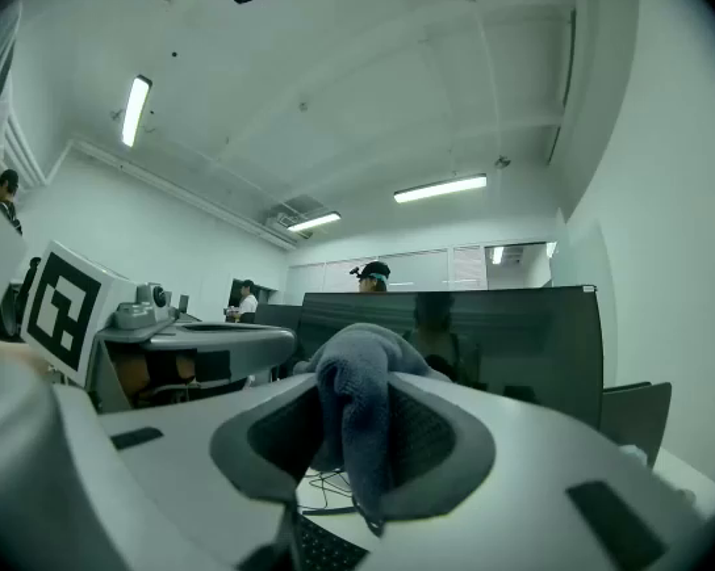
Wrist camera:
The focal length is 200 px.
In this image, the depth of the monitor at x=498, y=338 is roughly 29 cm.
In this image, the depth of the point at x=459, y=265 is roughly 265 cm.
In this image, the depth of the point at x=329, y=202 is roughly 406 cm.
